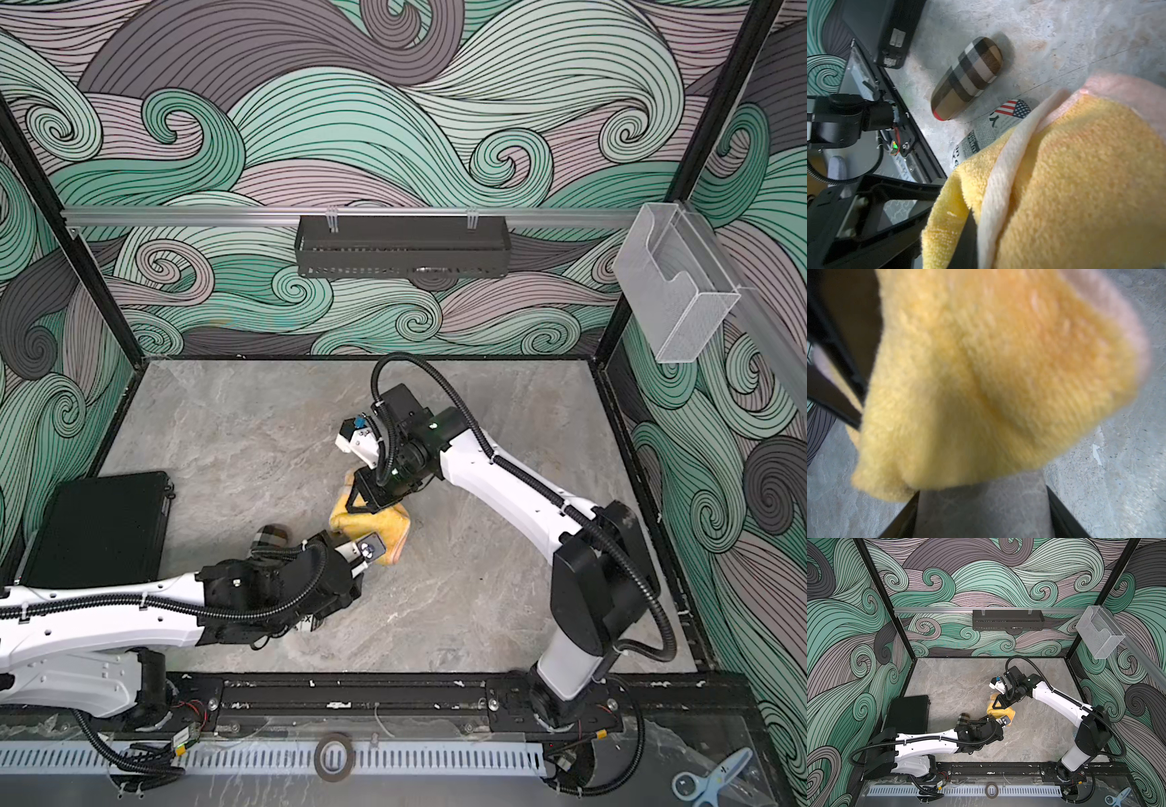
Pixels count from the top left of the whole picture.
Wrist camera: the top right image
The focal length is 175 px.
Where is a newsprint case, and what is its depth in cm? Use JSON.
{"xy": [993, 127], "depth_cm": 24.6}
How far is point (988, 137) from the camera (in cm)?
24.8
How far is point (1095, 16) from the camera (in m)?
0.208
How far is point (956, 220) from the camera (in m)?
0.089
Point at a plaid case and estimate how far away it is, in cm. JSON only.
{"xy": [967, 79], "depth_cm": 26.5}
